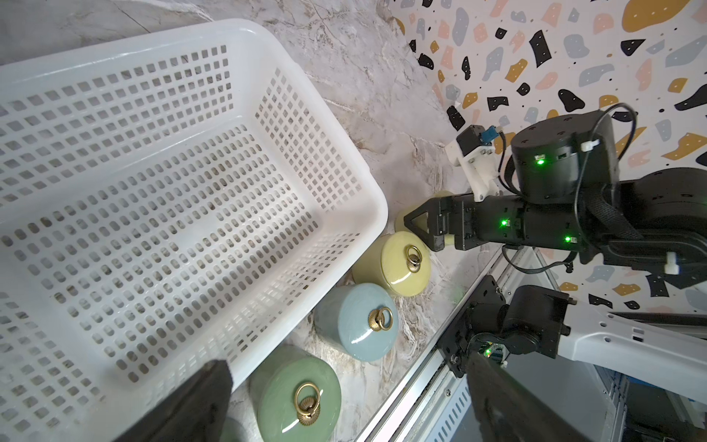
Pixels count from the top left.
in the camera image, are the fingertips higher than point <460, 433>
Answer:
Yes.
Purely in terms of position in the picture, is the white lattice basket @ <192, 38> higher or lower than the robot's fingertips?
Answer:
The white lattice basket @ <192, 38> is higher in the picture.
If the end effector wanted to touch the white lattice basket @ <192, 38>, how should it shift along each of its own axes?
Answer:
Move 5.7 inches to the left, 5.2 inches up and 8.5 inches forward.
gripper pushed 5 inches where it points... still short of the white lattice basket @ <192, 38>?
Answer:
Yes
